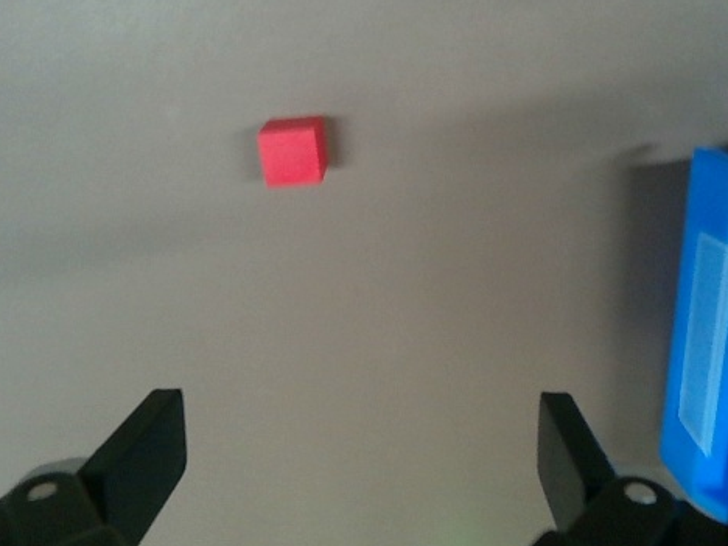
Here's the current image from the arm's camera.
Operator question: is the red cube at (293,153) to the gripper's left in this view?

yes

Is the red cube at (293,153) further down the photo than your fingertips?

no

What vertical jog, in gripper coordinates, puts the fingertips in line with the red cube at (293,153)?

up: 7.4 cm

